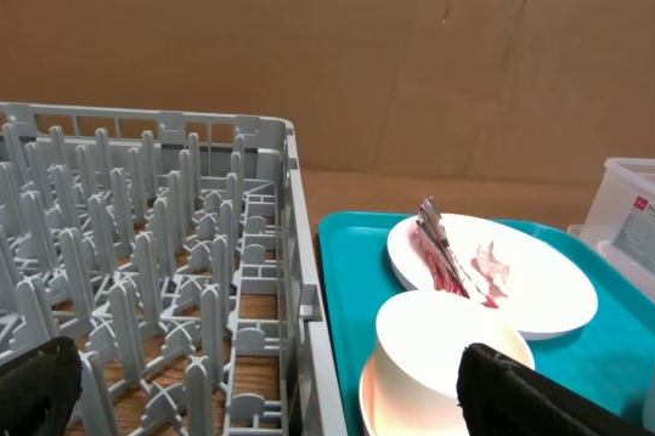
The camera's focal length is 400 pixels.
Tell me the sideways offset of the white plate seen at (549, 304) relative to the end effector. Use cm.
Roughly 25.4 centimetres right.
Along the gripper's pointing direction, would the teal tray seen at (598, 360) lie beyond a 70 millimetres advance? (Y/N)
Y
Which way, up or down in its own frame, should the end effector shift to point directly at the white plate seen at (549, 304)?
Shift down.
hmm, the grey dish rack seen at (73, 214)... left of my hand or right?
My answer: left.
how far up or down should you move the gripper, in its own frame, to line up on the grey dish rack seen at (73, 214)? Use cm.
The gripper should go 9.2 centimetres down.
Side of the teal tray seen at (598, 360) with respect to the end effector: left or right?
Pretty sure it's right.
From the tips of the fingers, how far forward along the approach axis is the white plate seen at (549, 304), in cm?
21.5 centimetres along the approach axis.
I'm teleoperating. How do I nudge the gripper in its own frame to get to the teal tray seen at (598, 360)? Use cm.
Shift 26.4 centimetres right, 16.7 centimetres down and 16.3 centimetres forward.
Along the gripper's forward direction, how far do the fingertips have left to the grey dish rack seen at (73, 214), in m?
Still 0.277 metres.
